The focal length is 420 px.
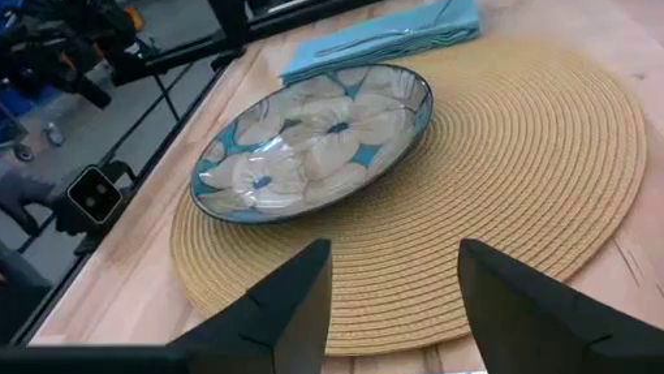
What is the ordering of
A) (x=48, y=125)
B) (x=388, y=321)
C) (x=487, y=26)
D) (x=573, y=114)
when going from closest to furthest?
1. (x=388, y=321)
2. (x=573, y=114)
3. (x=487, y=26)
4. (x=48, y=125)

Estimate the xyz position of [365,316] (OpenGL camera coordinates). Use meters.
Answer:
(0.018, -0.069, -0.227)

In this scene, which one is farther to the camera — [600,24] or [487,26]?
[487,26]

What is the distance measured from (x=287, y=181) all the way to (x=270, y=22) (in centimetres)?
47.3

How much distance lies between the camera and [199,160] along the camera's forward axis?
1.284 ft

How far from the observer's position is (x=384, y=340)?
212 mm

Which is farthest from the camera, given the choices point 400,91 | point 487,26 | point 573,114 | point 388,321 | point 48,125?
point 48,125

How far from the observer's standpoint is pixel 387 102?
36.1 cm

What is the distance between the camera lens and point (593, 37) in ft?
1.178

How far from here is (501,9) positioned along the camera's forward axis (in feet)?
1.549

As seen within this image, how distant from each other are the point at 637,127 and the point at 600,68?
0.274ft

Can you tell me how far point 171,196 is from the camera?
0.417 m

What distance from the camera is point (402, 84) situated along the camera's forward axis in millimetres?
355

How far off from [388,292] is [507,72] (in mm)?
237

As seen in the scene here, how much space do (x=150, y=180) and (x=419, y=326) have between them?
0.352 m

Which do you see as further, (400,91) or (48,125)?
(48,125)

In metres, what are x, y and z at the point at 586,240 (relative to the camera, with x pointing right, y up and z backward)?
(0.132, -0.028, -0.211)

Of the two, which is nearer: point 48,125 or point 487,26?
point 487,26

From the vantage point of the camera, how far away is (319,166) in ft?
1.108

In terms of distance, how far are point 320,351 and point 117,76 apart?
859 mm

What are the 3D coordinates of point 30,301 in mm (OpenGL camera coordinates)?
(-254, -97, -368)

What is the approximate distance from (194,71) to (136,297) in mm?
506

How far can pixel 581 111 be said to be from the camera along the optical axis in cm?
28.7
